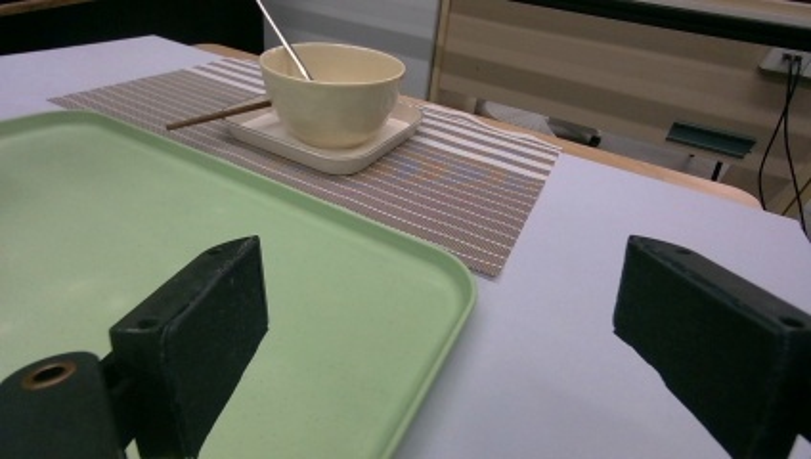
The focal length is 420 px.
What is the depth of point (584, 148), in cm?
49.3
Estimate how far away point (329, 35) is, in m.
1.620
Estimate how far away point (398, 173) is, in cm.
34.6
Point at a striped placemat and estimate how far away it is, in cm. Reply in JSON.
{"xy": [452, 188], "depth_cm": 33.4}
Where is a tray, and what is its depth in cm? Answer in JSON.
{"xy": [119, 201], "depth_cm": 26.8}
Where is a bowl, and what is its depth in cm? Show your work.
Location: (333, 109)
Endpoints: (270, 95), (396, 95)
Size in pixels = 396 - 270 = 126 px
Physical size: about 10.0 cm
Distance = focal length * physical size / size in pixels = 420 * 10.0 / 126 = 33.3 cm
